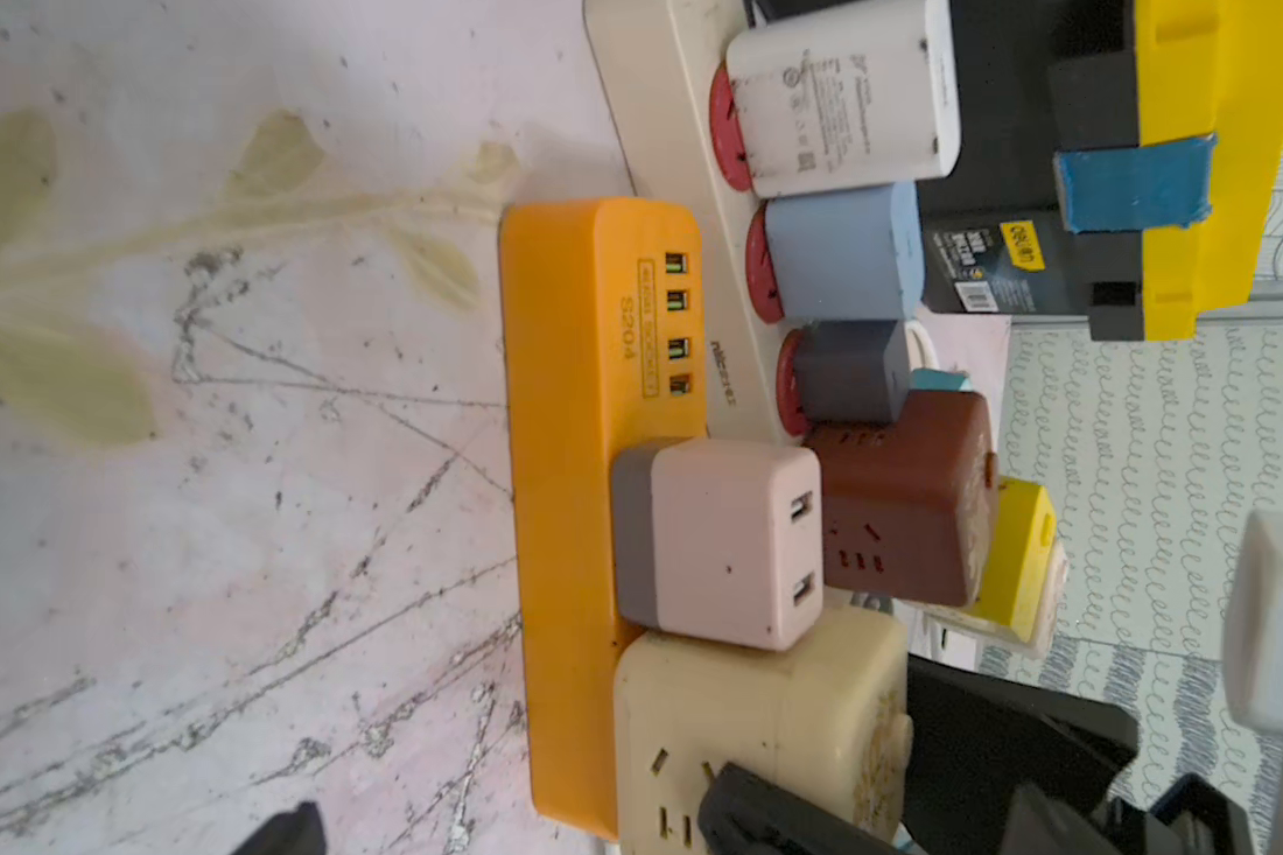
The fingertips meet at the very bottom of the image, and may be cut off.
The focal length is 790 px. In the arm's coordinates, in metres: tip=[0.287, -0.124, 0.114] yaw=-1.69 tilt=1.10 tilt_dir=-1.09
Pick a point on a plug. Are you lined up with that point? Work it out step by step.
Plug: at (719, 504)
Going straight down, the gripper lands at: (230, 717)
Gap right in the picture ≈ 0.070 m
Gap up in the picture ≈ 0.036 m
Picture right, in the arm's axes = (cos(yaw), sin(yaw)) = (cos(-1.69), sin(-1.69)) = (-0.119, -0.993)
Picture up, in the arm's axes = (-sin(yaw), cos(yaw)) = (0.993, -0.119)
Move = gap right × picture right + gap up × picture up = 0.070 × (-0.119, -0.993) + 0.036 × (0.993, -0.119) = (0.027, -0.074) m
Target = tip + move = (0.287, -0.124) + (0.027, -0.074) = (0.314, -0.198) m
Distance to move = √(0.027² + (-0.074)²) = 0.079 m
Lined up (within 0.02 m)? 0.079 ≥ 0.02, so no
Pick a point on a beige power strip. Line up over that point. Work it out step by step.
Beige power strip: at (664, 13)
Going straight down, the gripper lands at: (230, 717)
Gap right in the picture ≈ 0.093 m
Gap up in the picture ≈ 0.158 m
Picture right, in the arm's axes = (cos(yaw), sin(yaw)) = (cos(-1.69), sin(-1.69)) = (-0.119, -0.993)
Picture up, in the arm's axes = (-sin(yaw), cos(yaw)) = (0.993, -0.119)
Move = gap right × picture right + gap up × picture up = 0.093 × (-0.119, -0.993) + 0.158 × (0.993, -0.119) = (0.146, -0.111) m
Target = tip + move = (0.287, -0.124) + (0.146, -0.111) = (0.433, -0.235) m
Distance to move = √(0.146² + (-0.111)²) = 0.183 m
Already lined up (within 0.02 m)? 0.183 ≥ 0.02, so no
